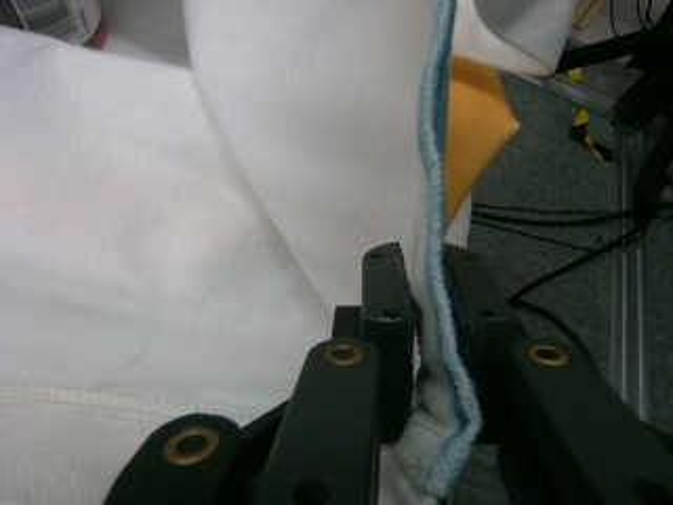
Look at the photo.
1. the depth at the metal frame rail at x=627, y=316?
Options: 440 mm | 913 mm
913 mm
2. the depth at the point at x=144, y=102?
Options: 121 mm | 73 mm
121 mm
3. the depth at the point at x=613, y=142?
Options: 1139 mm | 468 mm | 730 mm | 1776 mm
1139 mm
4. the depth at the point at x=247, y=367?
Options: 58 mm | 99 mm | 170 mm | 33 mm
99 mm
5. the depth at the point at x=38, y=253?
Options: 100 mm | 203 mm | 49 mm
100 mm
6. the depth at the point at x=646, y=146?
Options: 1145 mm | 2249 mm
1145 mm
